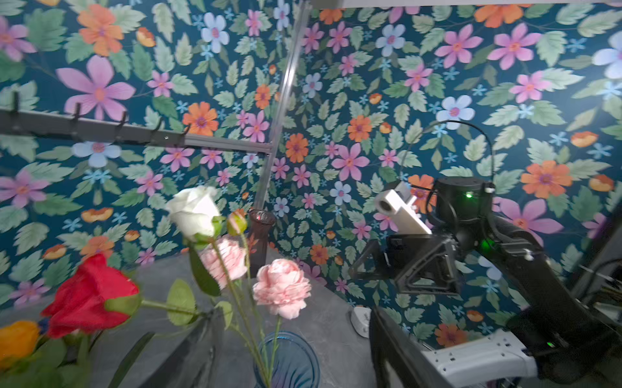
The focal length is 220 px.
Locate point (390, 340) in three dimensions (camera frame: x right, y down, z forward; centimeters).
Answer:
(3.1, 4.5, 7.2)

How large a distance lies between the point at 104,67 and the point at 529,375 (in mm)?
1010

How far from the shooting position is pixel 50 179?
1.565ft

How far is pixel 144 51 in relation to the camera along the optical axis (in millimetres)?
519

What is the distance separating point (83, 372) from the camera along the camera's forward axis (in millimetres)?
398

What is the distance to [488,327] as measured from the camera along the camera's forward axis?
0.636 m

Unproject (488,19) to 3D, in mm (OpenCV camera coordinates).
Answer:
(499, -434, 569)

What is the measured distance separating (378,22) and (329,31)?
178 millimetres

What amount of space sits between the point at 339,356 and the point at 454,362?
0.282 m

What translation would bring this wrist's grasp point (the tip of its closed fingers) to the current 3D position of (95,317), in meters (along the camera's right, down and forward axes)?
(-0.158, 0.039, 0.075)

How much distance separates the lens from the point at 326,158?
0.868 meters

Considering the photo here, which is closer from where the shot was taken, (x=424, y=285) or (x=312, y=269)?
(x=424, y=285)

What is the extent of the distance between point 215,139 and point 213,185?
0.566 ft

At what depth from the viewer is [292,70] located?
90.0cm

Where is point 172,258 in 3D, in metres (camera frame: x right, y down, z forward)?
(-0.441, 0.204, 0.759)

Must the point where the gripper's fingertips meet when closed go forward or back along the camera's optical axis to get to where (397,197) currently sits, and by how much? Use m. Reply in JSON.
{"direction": "forward", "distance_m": 0.226}

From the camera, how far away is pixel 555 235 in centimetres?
54.3

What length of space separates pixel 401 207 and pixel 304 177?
629 mm

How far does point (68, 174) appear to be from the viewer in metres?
0.497

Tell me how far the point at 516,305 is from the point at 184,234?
848 mm

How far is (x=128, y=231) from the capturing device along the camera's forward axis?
2.115 ft

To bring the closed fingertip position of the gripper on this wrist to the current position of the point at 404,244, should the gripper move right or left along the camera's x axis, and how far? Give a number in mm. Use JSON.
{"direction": "right", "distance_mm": 168}

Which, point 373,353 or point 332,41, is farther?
point 332,41

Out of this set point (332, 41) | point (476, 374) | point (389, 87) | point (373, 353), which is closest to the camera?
point (373, 353)

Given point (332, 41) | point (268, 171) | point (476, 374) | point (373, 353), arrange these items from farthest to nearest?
point (268, 171) → point (332, 41) → point (476, 374) → point (373, 353)

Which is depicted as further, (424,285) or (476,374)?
(476,374)

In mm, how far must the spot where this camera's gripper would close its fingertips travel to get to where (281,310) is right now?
205
